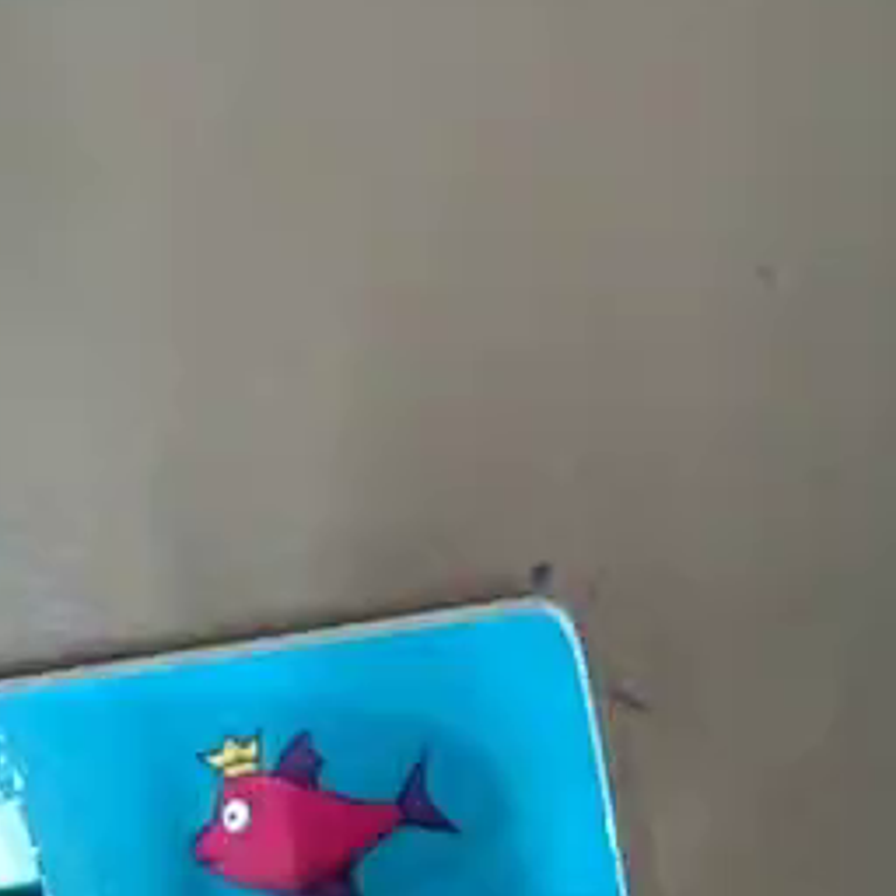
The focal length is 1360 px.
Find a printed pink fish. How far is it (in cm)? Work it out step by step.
Location: (309, 820)
Edges: (281, 761), (358, 890)
Size in the image = sqrt((358 - 281)^2 + (890 - 761)^2) = 150 px
Physical size ≈ 1.8 cm
Depth = focal length * physical size / size in the image = 1360 * 1.8 / 150 = 16.3 cm
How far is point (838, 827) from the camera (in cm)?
15.6
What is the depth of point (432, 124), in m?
0.140
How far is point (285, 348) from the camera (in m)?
0.147
